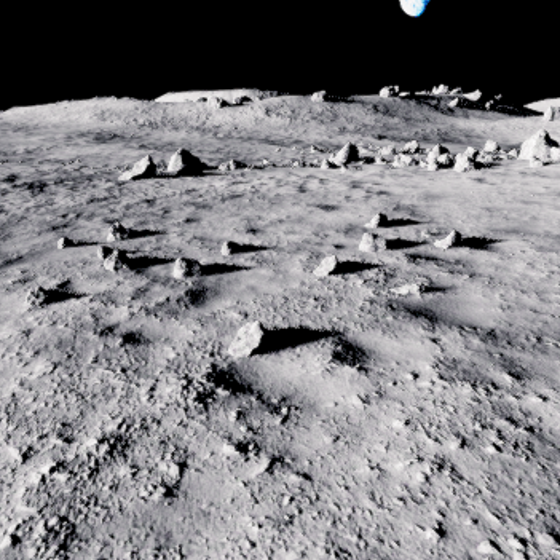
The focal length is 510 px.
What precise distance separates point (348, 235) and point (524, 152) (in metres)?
15.0

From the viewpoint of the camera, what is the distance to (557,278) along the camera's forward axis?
5.81 m

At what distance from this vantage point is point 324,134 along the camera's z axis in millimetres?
74467

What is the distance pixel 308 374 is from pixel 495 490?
1.62 meters

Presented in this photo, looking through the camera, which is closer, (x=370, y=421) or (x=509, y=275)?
(x=370, y=421)

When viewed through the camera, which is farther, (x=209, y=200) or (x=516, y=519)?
(x=209, y=200)

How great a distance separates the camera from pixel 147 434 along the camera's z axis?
10.5 feet

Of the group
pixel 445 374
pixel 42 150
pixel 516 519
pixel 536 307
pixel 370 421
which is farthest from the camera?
pixel 42 150

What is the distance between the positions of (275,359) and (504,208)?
7.87 metres

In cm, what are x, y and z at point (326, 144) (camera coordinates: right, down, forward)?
(537, -1585, 5951)

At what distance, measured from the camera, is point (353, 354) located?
419 centimetres

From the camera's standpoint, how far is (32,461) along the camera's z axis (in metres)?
2.99

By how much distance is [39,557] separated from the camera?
2301 millimetres

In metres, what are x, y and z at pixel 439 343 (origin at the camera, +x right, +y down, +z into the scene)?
(1.34, 0.53, 4.31)

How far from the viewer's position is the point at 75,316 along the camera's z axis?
544 cm

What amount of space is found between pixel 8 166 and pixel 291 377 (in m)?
34.7

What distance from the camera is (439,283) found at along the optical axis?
19.4 feet

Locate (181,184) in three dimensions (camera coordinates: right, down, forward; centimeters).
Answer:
(-419, -406, 2154)

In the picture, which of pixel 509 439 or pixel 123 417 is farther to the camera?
pixel 123 417

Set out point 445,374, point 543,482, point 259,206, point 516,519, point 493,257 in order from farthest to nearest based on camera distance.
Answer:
1. point 259,206
2. point 493,257
3. point 445,374
4. point 543,482
5. point 516,519

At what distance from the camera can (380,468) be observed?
280 cm

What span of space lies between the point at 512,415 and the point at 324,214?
323 inches

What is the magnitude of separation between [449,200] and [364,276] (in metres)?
6.43
